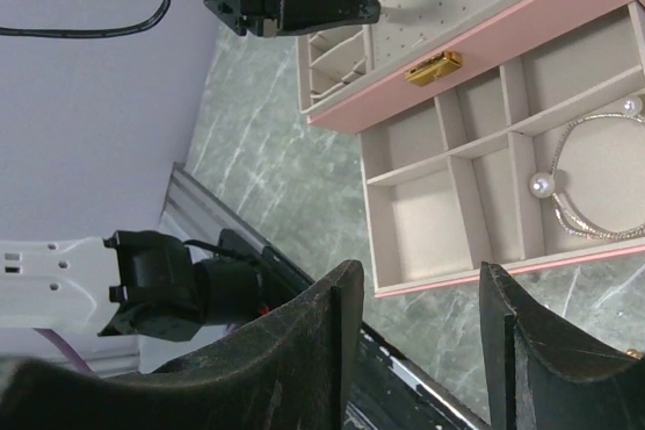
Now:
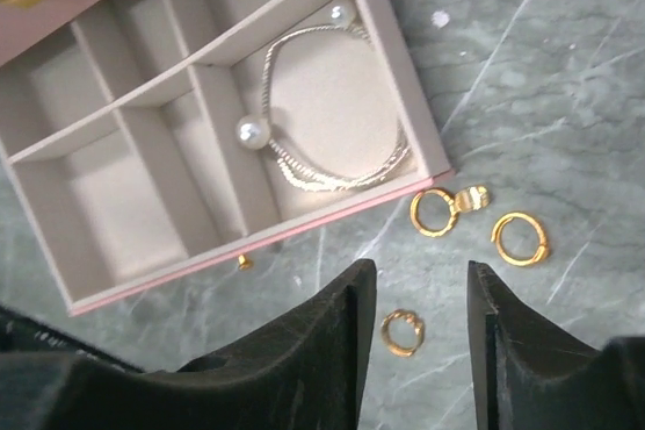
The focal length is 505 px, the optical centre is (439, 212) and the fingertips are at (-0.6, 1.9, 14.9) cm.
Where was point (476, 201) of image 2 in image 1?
out of view
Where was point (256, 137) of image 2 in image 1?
[544, 189]
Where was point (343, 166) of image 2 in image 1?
[607, 221]
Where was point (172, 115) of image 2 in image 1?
[479, 166]
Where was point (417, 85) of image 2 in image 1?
out of view
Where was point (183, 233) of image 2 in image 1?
[472, 251]
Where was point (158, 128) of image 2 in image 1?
[469, 173]
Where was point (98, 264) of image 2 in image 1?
[396, 265]
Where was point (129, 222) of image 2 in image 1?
[429, 238]
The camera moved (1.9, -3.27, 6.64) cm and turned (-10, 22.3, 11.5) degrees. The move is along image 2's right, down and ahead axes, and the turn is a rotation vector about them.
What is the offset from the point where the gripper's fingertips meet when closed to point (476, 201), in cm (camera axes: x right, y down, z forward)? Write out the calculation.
Same point in image 1: out of view, so can't triangulate
Depth ≈ 21.3 cm
Right of the camera = (x - centre x) * depth / focal length = (476 - 439) * 21.3 / 505 = 1.6 cm
Down from the camera = (y - centre y) * depth / focal length = (201 - 212) * 21.3 / 505 = -0.5 cm
From the fingertips = (right, down, depth) - fingertips = (1.6, -0.5, 21.3) - (-0.6, 1.9, 14.9) = (2.2, -2.4, 6.4) cm
Is that point where the fingertips would close? no
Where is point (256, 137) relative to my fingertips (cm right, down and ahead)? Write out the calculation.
Same point in image 1: (544, 189)
Lens distortion: small
Corrected for the turn = (544, 189) rotated by (10, -22.3, -11.5) degrees = (330, 98)
Shift in x = 330 - 256 = 74 px
Pixels from centre = 330 - 439 = -109 px
Depth = (focal length * move right - pixels from centre * move ahead) / shift = (505 * 1.9 - (-109) * 6.64) / 74 = (959.5 - (-723.76)) / 74 = 1683.26 / 74 = 22.7 cm
Right of the camera = (x - centre x) * depth / focal length = (256 - 439) * 22.7 / 505 = -8.2 cm
Down from the camera = (y - centre y) * depth / focal length = (137 - 212) * 22.7 / 505 = -3.4 cm
From the fingertips = (right, down, depth) - fingertips = (-8.2, -3.4, 22.7) - (-0.6, 1.9, 14.9) = (-7.6, -5.3, 7.8) cm
Is that point where the fingertips would close? no
